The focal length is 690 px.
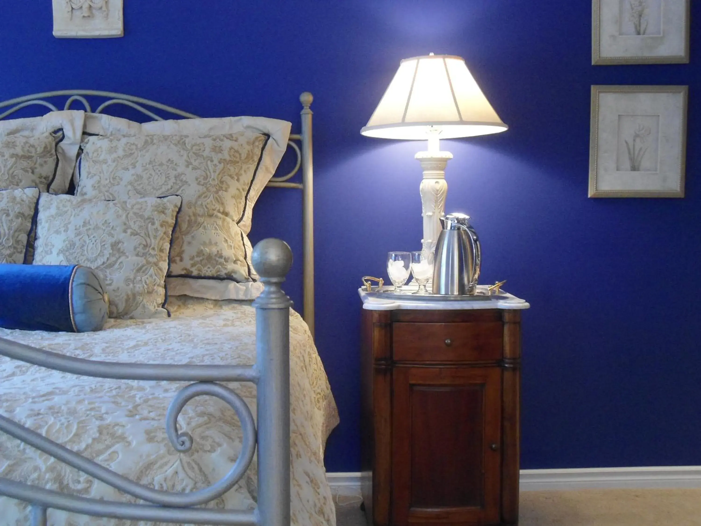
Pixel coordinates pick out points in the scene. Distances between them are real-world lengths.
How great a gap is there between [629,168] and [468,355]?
97 cm

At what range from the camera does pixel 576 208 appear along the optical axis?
238cm

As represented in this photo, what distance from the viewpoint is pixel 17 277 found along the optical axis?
4.78 ft

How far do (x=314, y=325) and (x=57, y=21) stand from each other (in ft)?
4.39

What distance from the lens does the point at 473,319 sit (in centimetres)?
190

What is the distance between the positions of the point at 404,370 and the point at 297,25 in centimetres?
122

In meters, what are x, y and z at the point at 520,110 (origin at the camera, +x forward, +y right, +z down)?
(2.36, 0.58, -0.52)

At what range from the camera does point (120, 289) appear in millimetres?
1710

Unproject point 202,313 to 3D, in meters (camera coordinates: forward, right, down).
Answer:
(1.91, -0.41, 0.14)

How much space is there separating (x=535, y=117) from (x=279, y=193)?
36.2 inches

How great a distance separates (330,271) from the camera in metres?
2.38

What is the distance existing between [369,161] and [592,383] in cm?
110

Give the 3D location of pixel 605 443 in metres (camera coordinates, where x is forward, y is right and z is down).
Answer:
(2.41, 0.90, 0.63)

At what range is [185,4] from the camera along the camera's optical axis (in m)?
2.32

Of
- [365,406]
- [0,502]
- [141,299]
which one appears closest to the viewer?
[0,502]

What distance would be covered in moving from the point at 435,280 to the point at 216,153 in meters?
0.76

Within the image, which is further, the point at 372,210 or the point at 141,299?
the point at 372,210

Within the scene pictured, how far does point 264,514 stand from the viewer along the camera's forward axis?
82 centimetres

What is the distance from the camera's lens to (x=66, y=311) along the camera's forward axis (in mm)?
1455

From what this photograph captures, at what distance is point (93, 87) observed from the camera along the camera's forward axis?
2332 mm

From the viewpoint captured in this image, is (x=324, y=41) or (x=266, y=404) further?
(x=324, y=41)

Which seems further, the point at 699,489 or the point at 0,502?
the point at 699,489

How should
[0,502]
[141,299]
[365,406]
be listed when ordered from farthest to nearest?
[365,406]
[141,299]
[0,502]
